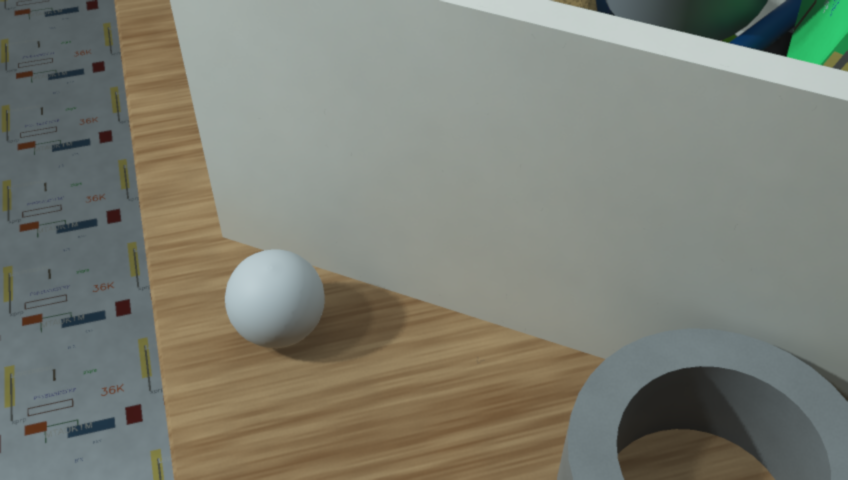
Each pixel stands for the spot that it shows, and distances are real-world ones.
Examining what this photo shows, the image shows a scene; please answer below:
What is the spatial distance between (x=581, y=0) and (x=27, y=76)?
1.50 meters

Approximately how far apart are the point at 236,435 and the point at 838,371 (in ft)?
0.80

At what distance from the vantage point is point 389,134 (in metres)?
0.40

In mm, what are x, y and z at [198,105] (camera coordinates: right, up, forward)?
(-94, 56, 434)

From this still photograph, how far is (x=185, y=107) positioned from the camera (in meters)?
0.56

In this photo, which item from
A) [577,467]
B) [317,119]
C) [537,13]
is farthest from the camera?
[317,119]

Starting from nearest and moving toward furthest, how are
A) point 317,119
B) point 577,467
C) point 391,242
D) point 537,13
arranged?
point 537,13
point 577,467
point 317,119
point 391,242

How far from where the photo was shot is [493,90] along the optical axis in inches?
14.40

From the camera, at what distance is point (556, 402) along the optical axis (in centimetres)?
44.2

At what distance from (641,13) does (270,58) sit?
159mm

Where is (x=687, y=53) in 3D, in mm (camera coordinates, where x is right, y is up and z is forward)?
(83, 59, 328)

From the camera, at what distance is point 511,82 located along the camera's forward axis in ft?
1.18

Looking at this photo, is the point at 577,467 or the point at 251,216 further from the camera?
the point at 251,216

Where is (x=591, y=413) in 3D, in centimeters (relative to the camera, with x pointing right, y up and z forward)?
(6.2, -6.4, 38.4)

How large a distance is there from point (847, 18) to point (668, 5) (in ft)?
0.25

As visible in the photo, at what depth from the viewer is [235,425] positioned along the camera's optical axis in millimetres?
434

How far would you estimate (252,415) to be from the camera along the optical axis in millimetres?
438

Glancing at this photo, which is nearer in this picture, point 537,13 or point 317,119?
point 537,13

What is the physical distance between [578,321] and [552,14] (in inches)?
5.99

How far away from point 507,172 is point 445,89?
1.66 inches

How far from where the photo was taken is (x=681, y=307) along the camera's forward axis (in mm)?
413

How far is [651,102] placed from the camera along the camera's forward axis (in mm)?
343

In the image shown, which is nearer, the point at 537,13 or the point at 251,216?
the point at 537,13
